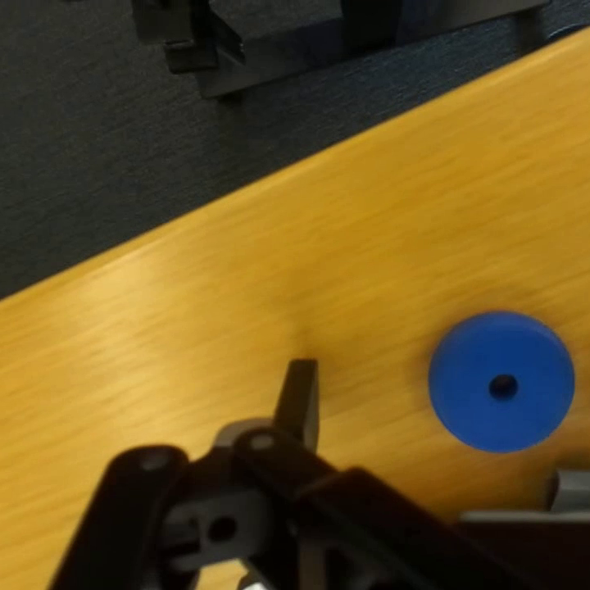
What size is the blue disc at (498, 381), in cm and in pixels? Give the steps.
Actual size ~ 3.5 cm
Edges: (428, 381), (574, 381)
Apparent size = 574 - 428 = 146 px
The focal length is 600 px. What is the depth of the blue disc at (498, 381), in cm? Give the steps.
Depth = focal length * actual size / apparent size = 600 * 3.5 / 146 = 14.4 cm
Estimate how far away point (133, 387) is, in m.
0.165
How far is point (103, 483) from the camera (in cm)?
10.2
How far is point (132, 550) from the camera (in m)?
0.086
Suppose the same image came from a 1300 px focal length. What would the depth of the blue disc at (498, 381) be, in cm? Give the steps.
Depth = focal length * actual size / apparent size = 1300 * 3.5 / 146 = 31.2 cm
